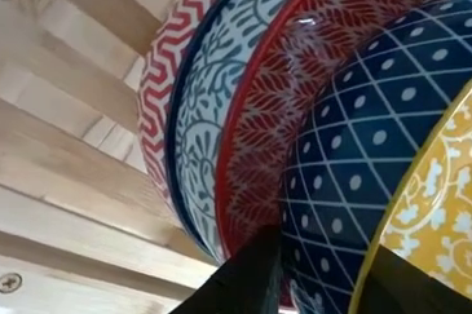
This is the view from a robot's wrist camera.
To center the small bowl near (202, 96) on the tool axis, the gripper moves 2.9 centimetres to the left and 3.8 centimetres up.
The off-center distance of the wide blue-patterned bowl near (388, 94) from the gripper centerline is 1.2 centimetres to the right.
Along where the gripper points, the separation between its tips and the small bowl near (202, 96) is 0.9 centimetres.
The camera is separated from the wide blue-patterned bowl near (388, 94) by 8.4 centimetres.
